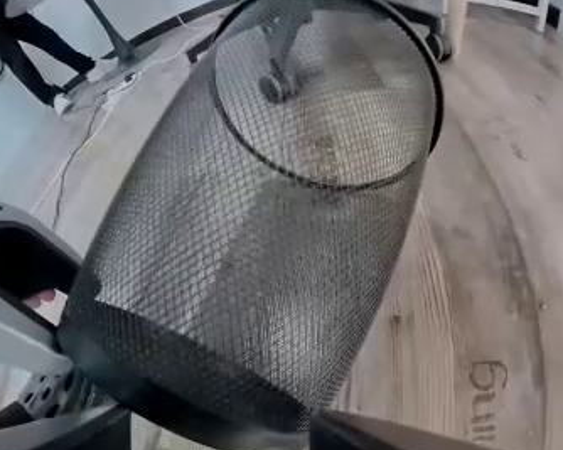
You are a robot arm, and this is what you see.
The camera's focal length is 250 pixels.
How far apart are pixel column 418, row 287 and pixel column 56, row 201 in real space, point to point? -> roughly 0.845 m
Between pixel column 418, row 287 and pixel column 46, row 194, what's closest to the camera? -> pixel column 418, row 287
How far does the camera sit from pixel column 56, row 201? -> roughly 0.563 m
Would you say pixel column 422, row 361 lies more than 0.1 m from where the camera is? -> yes
